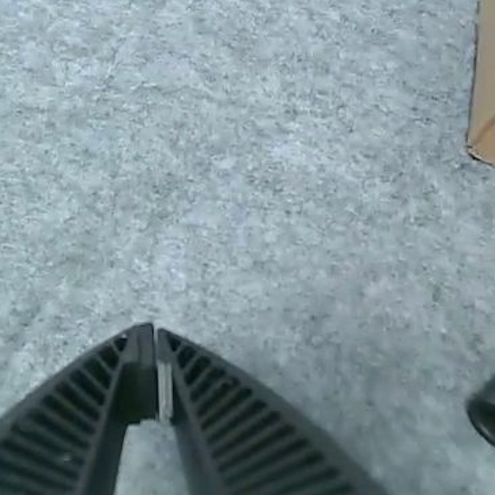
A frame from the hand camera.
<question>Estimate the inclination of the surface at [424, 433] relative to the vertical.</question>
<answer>90 deg</answer>
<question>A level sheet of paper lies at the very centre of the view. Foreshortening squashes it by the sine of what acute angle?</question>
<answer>58 deg</answer>
